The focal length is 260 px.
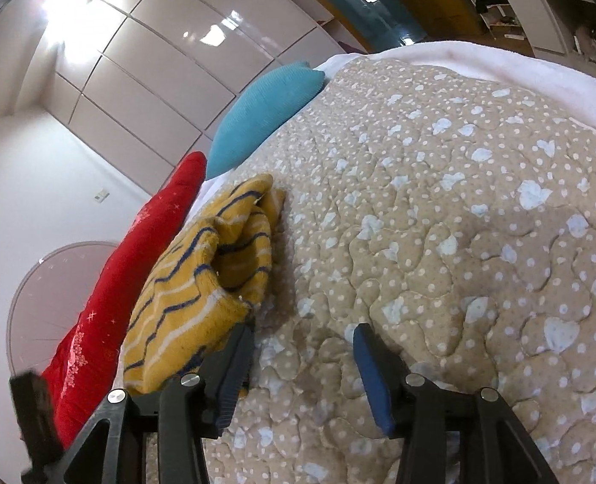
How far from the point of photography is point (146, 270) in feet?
2.46

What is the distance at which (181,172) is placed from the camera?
3.734ft

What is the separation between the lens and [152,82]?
1614 millimetres

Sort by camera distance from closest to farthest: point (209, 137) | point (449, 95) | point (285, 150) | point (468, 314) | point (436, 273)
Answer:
point (468, 314) → point (436, 273) → point (449, 95) → point (285, 150) → point (209, 137)

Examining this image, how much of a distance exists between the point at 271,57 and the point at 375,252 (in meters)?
2.08

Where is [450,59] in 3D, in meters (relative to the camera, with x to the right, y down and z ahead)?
(0.162, -0.202, 0.195)

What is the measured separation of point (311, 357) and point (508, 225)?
120 millimetres

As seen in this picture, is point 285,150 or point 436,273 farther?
point 285,150

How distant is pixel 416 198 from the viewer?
142 millimetres

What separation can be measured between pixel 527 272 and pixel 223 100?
2.20 meters

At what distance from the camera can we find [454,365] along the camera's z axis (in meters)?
0.08

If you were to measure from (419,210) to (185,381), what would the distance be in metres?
0.14

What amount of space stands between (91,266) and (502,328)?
198.6cm

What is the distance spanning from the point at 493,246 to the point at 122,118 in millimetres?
2587

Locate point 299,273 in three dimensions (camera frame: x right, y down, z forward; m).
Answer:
(0.001, 0.023, 0.187)

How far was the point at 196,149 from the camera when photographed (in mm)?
2058

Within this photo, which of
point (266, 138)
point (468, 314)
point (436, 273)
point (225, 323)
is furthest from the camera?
point (266, 138)

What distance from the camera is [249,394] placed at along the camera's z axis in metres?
0.15

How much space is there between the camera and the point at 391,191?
0.536ft

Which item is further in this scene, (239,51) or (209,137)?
(209,137)

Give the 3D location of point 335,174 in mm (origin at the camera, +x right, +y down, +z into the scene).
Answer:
(35, -63, 236)

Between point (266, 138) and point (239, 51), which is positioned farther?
point (239, 51)

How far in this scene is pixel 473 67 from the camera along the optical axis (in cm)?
16.0
